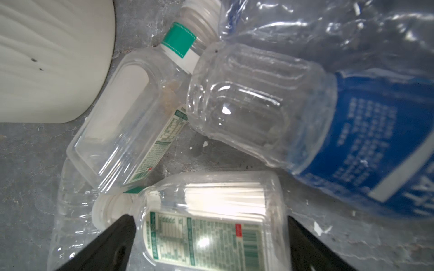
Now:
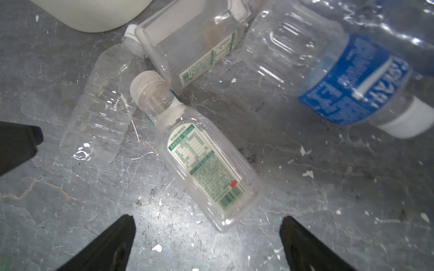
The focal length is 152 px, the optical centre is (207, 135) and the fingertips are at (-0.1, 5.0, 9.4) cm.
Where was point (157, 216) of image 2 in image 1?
out of view
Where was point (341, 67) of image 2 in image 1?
[334, 157]
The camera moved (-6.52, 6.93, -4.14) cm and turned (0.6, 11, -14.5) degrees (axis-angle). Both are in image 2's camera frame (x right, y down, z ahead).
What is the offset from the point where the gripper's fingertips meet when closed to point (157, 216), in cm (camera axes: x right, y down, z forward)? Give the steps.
Same point in image 1: out of view, so can't triangulate
Estimated depth ≈ 19.1 cm
Right of the camera ≈ -6.3 cm
Down from the camera ≈ 9.6 cm
From the fingertips = (right, down, depth) - fingertips = (-6.3, 9.6, 19.1) - (-0.1, 5.0, 9.4) = (-6.2, 4.6, 9.7) cm
If I closed now, would that point be between the fingertips? no
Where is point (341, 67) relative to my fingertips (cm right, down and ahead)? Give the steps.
Same point in image 1: (334, 157)
Lens distortion: small
With the camera's turn undone = (334, 157) rotated by (-0.6, -11, 14.5) degrees = (283, 180)
Parallax in y = 180 - 67 = 113 px
Pixels from centre = 180 - 135 = 45 px
Depth = (focal length × move down - pixels from centre × move ahead) / parallax = (152 × 6.93 - 45 × (-4.14)) / 113 = (1053.36 - (-186.3)) / 113 = 1239.66 / 113 = 11.0 cm
Right of the camera ≈ 9.8 cm
Down from the camera ≈ -4.6 cm
From the fingertips = (right, down, depth) - fingertips = (9.8, -4.6, 11.0) - (-0.1, 5.0, 9.4) = (9.9, -9.6, 1.6) cm
If I closed now, would that point be between the fingertips? no
